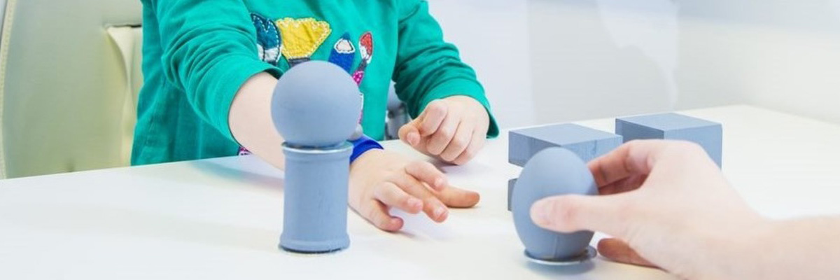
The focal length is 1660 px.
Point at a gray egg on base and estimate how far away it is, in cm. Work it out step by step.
Location: (546, 185)
Edges: (549, 262), (553, 147)
Apparent span = √((553 - 549)² + (262 - 147)²) = 115 px
True span ≈ 7.8 cm
Distance = focal length × true span / apparent span = 1660 × 7.8 / 115 = 112.6 cm
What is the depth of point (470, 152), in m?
1.48
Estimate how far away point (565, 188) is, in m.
1.11
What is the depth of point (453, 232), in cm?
123.4
